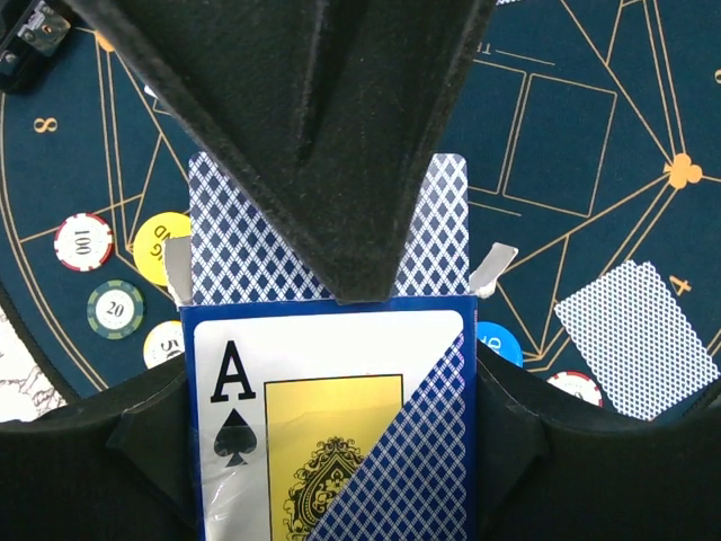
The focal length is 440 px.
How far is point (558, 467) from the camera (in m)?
0.061
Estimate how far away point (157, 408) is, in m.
0.080
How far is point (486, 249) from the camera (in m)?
0.295
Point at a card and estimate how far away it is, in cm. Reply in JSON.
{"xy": [301, 386], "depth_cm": 9.7}
